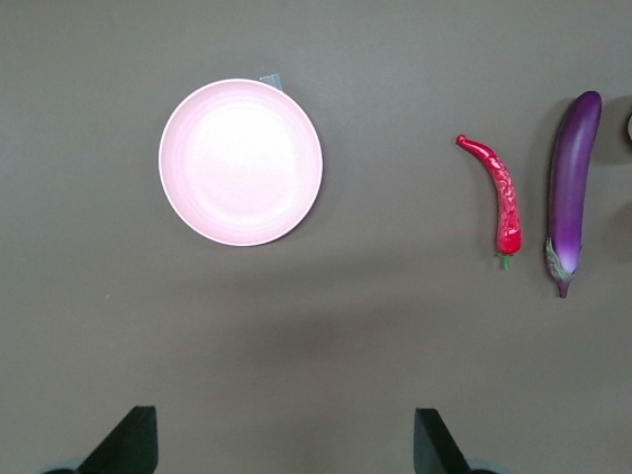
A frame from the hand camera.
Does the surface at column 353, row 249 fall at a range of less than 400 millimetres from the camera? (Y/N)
N.

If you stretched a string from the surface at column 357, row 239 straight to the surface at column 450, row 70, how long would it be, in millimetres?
234 millimetres.

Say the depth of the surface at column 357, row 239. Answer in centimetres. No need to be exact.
56 centimetres.

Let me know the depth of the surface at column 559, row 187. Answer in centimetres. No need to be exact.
52 centimetres.

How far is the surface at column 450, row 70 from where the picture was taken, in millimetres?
530 millimetres.

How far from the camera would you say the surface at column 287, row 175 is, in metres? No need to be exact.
0.54 metres.

